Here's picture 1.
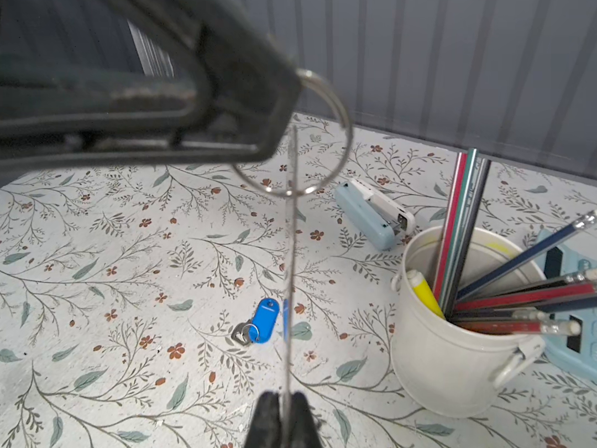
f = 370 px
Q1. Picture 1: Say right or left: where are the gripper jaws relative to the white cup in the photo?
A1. Left.

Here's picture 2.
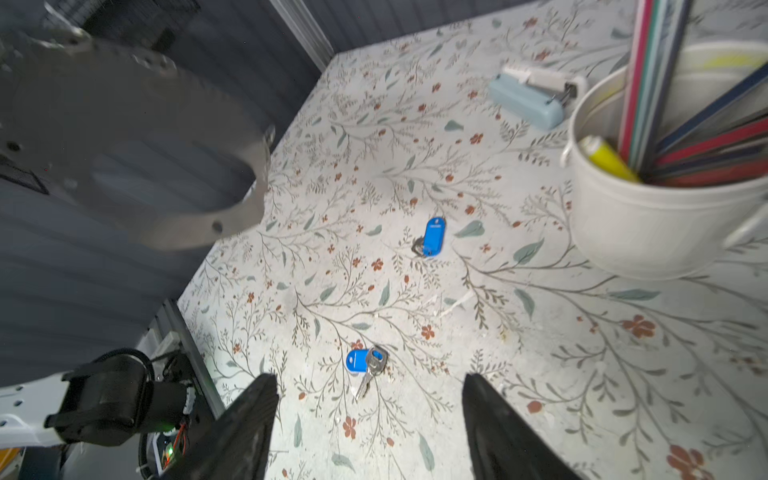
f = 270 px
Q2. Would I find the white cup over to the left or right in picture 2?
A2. Right.

